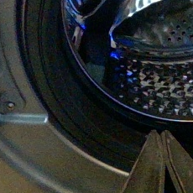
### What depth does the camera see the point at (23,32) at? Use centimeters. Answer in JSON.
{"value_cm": 28.5}

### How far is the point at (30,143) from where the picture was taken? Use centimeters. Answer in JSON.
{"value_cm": 36.0}

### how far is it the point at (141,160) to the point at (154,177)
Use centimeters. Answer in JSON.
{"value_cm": 0.7}

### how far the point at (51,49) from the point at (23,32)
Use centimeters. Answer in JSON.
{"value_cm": 3.2}

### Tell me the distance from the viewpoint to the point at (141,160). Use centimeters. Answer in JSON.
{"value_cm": 8.3}

